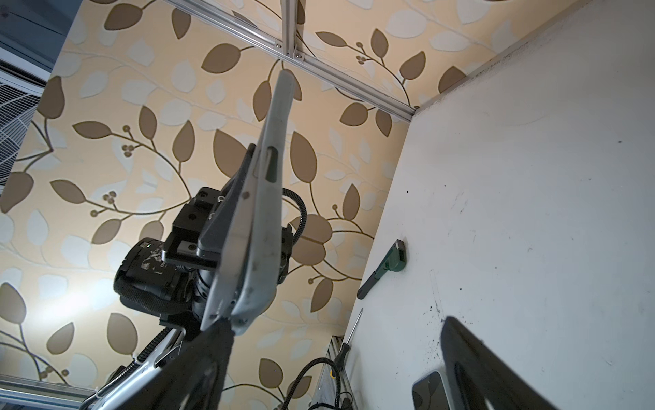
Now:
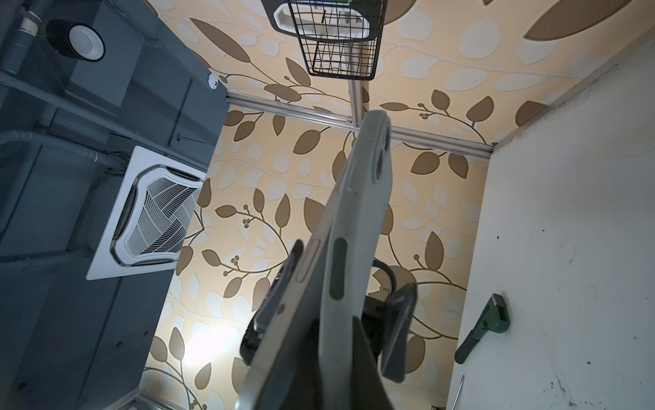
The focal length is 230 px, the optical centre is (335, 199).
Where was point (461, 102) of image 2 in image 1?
[398, 52]
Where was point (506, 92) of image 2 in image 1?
[438, 50]
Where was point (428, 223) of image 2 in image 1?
[349, 175]
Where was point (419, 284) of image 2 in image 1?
[334, 232]
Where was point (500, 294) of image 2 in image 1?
[402, 239]
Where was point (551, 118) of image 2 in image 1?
[467, 86]
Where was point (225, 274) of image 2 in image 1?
[94, 214]
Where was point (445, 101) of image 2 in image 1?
[383, 47]
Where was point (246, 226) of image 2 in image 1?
[127, 154]
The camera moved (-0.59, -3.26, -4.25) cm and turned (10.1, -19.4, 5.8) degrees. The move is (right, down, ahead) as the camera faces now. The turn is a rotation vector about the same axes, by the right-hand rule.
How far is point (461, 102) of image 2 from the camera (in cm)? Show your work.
Match in image 1: (398, 52)
Lens distortion: small, but non-square pixels can throw off triangulation
Depth by eye ≈ 56.8 cm
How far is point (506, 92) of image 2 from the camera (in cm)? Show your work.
Match in image 1: (438, 50)
Lens distortion: small, but non-square pixels can throw off triangulation
Depth by eye ≈ 49.5 cm
